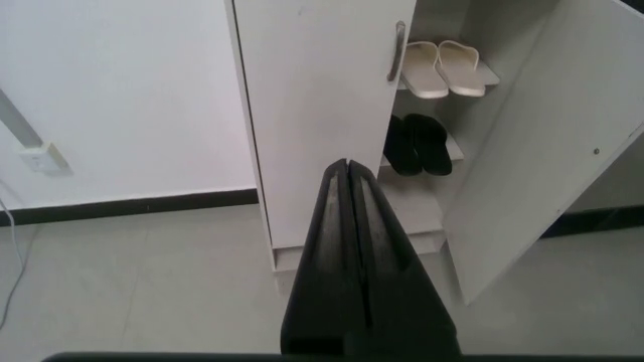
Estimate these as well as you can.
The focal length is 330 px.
Operator: Find the distance between the white cabinet seen at x=312, y=101 and pixel x=228, y=200.
Robot: about 28.3 inches
Operator: Pixel x=566, y=321 is further than the white cabinet seen at x=312, y=101 by how much?
Robot: about 17.0 inches
Operator: Please tell me the depth of pixel x=143, y=244 as seen from the camera.
Robot: about 44.0 inches
Operator: depth from camera for pixel x=149, y=183
Robot: about 43.4 inches
Operator: Estimate depth: pixel x=613, y=205.
Robot: about 44.0 inches
